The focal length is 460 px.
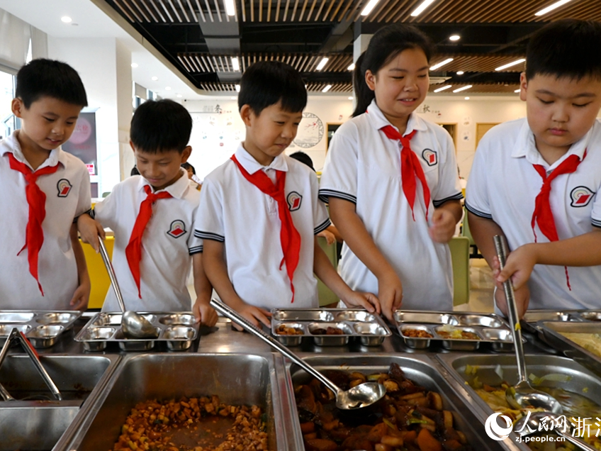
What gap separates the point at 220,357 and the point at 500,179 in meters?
1.00

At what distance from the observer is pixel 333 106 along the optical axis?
13.7 metres

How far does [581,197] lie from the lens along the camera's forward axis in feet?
4.47

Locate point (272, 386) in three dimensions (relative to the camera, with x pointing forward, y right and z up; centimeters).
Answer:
(96, -6, -33)

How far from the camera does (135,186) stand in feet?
5.48

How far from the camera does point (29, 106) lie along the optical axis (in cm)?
146

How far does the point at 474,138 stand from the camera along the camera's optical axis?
1411 centimetres

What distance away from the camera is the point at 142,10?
20.5 feet

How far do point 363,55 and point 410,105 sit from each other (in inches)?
11.0

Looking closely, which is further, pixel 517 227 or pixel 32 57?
pixel 32 57

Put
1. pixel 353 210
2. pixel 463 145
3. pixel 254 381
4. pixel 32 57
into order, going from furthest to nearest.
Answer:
pixel 463 145 > pixel 32 57 > pixel 353 210 > pixel 254 381

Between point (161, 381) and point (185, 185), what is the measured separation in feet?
2.54

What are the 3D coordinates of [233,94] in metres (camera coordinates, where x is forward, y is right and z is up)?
(13.77, -2.00, 3.89)

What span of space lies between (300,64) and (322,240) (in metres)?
8.31

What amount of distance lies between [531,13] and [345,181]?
6521 millimetres

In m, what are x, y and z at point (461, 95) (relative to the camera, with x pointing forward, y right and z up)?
(13.64, 4.67, 3.78)

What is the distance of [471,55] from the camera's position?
884 cm

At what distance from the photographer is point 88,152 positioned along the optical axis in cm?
658

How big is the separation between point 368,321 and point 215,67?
32.9 ft

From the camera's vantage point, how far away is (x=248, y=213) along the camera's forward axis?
4.90 feet

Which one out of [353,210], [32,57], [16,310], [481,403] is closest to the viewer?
[481,403]
